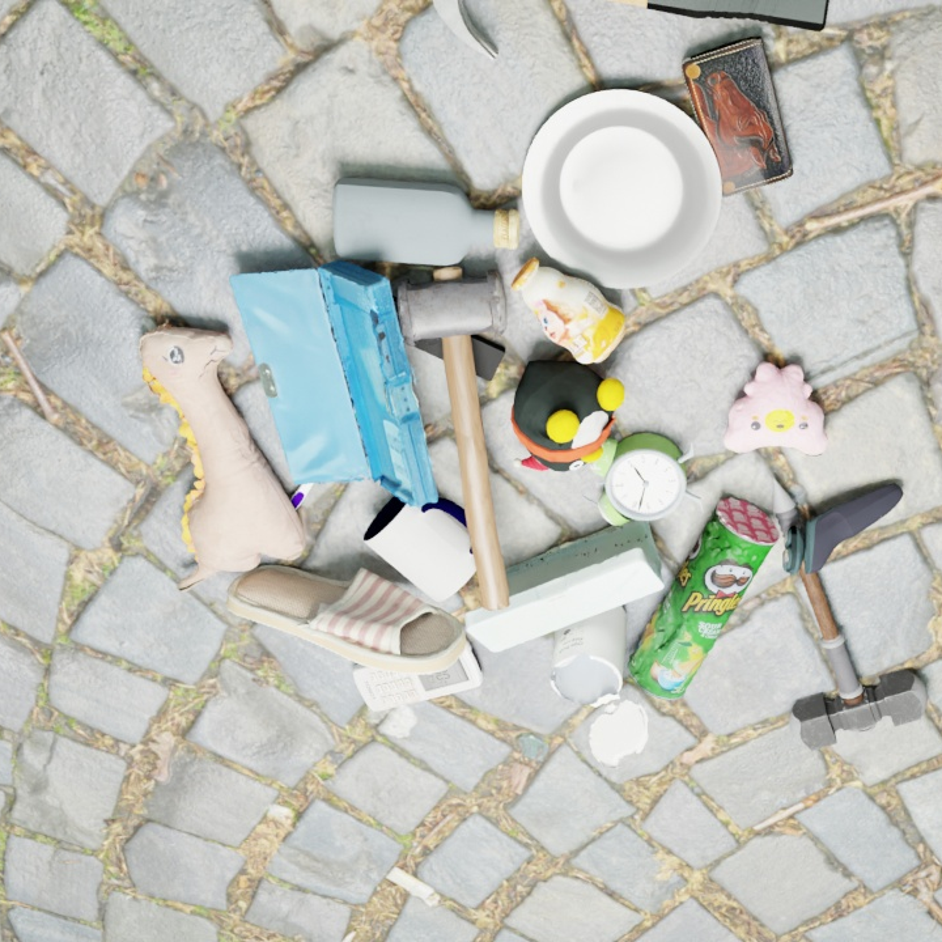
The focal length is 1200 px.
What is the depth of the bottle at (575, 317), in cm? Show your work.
Edge pixels: (519, 270), (616, 347)
True size across the view ≈ 11.4 cm
Size in the image = sqrt((616 - 519)^2 + (347 - 270)^2) = 124 px
Depth = focal length * true size / size in the image = 1200 * 11.4 / 124 = 110.3 cm
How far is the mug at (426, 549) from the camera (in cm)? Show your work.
Edge pixels: (384, 504), (472, 577)
True size across the view ≈ 11.4 cm
Size in the image = sqrt((472 - 384)^2 + (577 - 504)^2) = 114 px
Depth = focal length * true size / size in the image = 1200 * 11.4 / 114 = 120.0 cm
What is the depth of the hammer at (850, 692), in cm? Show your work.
Edge pixels: (836, 497), (864, 730)
True size across the view ≈ 24.8 cm
Size in the image = sqrt((864 - 836)^2 + (730 - 497)^2) = 235 px
Depth = focal length * true size / size in the image = 1200 * 24.8 / 235 = 126.6 cm
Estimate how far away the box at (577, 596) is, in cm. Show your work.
Edge pixels: (465, 623), (658, 550)
True size across the view ≈ 21.0 cm
Size in the image = sqrt((658 - 465)^2 + (623 - 550)^2) = 206 px
Depth = focal length * true size / size in the image = 1200 * 21.0 / 206 = 122.3 cm
